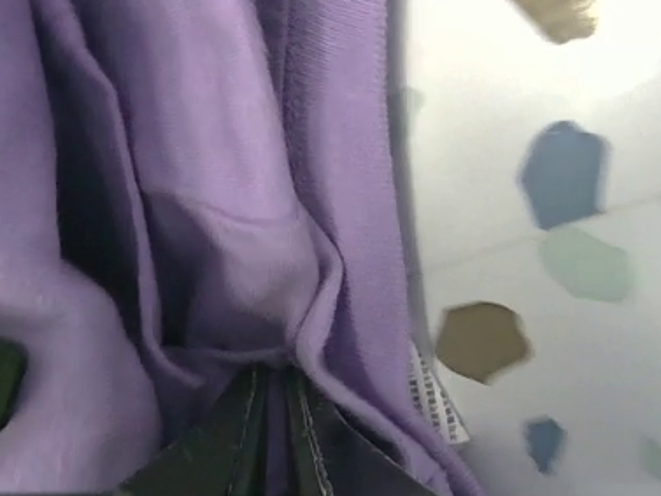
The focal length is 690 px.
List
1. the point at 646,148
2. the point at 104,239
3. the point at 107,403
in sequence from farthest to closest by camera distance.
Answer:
the point at 104,239, the point at 107,403, the point at 646,148

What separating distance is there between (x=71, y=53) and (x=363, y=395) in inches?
3.23

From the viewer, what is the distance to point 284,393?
12.9 cm

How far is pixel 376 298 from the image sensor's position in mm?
121

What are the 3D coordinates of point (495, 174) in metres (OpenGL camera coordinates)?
(0.024, 0.011, -0.104)

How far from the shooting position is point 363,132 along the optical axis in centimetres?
11.2

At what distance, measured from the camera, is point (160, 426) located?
134 millimetres

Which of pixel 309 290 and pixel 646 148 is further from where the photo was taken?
pixel 309 290

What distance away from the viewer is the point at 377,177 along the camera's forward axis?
4.47 inches

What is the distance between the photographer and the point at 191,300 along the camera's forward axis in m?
0.138

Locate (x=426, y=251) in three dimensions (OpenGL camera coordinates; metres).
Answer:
(0.016, -0.001, -0.117)

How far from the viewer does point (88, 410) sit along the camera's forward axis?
113 mm

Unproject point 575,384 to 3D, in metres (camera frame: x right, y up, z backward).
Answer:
(0.038, -0.021, -0.109)

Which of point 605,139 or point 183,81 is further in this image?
point 183,81

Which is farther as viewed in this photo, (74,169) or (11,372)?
(74,169)

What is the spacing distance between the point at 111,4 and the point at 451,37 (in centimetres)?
6.0

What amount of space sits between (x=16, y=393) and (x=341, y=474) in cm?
5.1

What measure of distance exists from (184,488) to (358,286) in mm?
52

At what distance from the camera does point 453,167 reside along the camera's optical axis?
0.108 meters

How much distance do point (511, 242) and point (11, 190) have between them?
0.252 feet

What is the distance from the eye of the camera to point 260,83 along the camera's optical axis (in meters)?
0.111

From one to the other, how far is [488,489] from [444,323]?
3.5 cm

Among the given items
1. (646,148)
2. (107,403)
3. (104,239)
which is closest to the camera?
(646,148)
